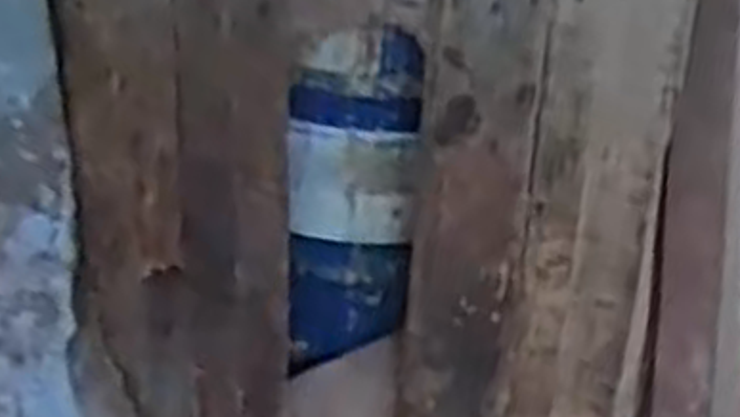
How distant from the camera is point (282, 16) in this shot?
146.3 cm

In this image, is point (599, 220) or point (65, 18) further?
point (599, 220)

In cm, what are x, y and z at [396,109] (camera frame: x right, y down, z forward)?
(3.2, -11.7, 159.0)

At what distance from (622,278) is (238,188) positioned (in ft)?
1.684

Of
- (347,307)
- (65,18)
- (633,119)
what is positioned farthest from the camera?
(347,307)

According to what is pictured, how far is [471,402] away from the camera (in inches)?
71.63

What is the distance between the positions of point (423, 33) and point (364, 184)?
0.263 m

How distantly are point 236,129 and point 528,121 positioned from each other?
33.7 centimetres

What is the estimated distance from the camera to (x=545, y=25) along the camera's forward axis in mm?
1477

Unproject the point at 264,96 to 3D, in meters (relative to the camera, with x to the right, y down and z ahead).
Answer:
(-0.118, -0.126, 1.507)

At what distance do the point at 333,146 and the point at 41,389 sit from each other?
52.0cm

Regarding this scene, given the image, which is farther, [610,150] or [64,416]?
[64,416]

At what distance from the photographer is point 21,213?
62.58 inches

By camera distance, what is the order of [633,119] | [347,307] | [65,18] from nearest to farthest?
1. [65,18]
2. [633,119]
3. [347,307]

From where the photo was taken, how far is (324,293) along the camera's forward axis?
1765 millimetres

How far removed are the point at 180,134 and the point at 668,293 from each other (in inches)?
29.92

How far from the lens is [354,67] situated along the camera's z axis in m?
1.542

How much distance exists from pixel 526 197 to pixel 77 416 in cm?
67.5

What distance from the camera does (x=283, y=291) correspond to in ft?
5.392

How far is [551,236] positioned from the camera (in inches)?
65.67

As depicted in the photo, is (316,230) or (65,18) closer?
(65,18)

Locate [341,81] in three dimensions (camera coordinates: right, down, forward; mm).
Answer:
(-33, -147, 1550)

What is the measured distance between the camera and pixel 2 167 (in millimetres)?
1535
